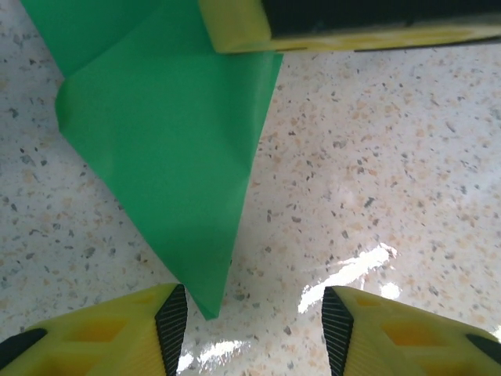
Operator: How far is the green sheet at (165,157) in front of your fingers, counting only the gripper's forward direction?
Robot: 3.6 centimeters
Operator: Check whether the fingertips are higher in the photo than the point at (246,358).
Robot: Yes
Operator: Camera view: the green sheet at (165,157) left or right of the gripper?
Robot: Left
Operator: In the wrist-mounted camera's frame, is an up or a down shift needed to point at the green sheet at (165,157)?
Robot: Up
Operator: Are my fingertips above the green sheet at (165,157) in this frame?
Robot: No
